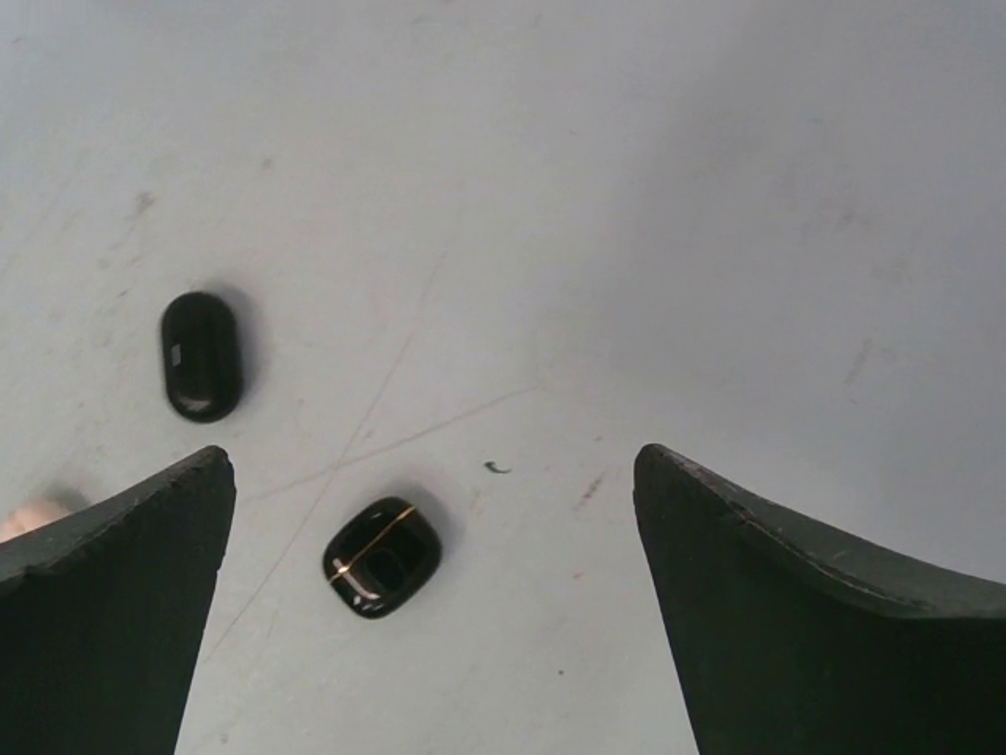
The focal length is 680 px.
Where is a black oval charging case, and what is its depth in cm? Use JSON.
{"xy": [198, 326], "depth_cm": 33.6}
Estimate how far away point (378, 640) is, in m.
0.32
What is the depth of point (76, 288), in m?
0.37
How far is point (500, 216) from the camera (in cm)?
35.1
